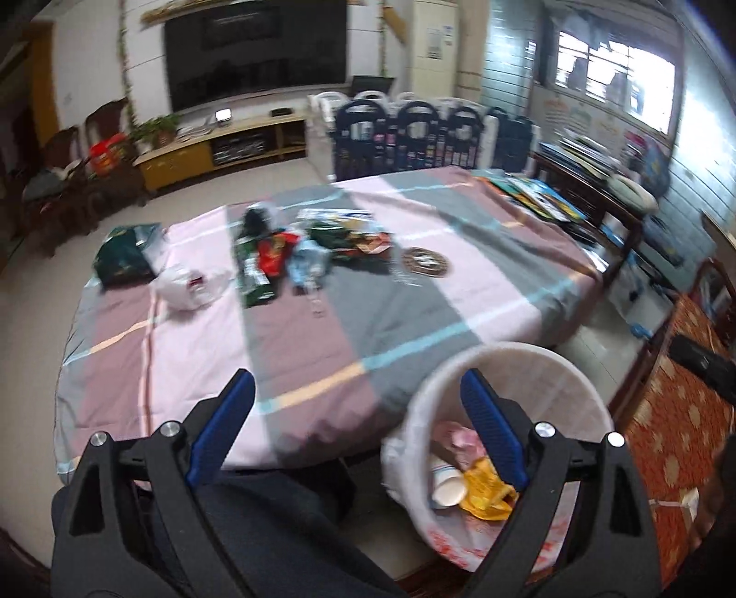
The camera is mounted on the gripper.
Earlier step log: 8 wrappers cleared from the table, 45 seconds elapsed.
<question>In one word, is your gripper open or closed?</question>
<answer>Open</answer>
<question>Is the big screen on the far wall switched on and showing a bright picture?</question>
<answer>No, it's dark.</answer>
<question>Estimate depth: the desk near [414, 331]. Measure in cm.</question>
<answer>34.5 centimeters</answer>
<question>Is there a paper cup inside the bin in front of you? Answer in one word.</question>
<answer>Yes</answer>
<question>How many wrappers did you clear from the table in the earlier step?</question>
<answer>I cleared 8 wrappers from the table.</answer>
